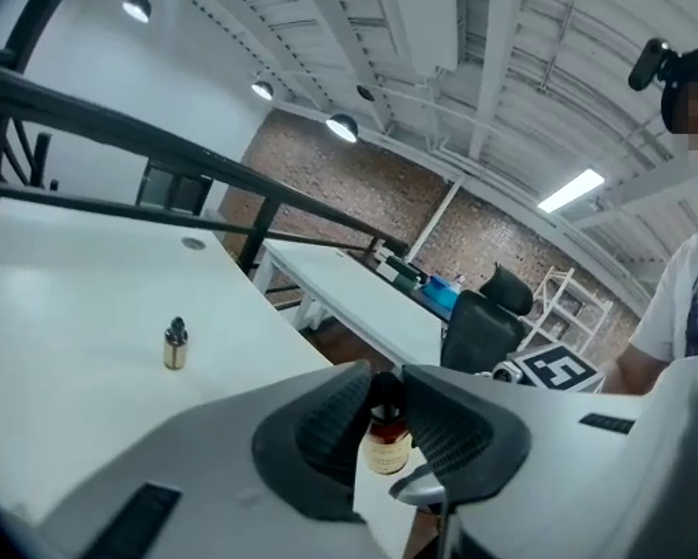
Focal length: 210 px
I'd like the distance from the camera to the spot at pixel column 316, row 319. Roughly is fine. 6 ft
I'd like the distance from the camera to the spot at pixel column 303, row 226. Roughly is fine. 15 ft
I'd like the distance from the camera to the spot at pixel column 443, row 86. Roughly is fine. 6 ft
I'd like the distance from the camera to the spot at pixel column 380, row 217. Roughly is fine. 12 ft
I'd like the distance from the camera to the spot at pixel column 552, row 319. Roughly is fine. 8 ft
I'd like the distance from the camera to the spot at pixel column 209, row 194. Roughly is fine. 16 ft
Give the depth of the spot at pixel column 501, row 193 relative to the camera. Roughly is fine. 9 ft
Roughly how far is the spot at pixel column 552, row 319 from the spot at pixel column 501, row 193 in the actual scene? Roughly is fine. 8 ft
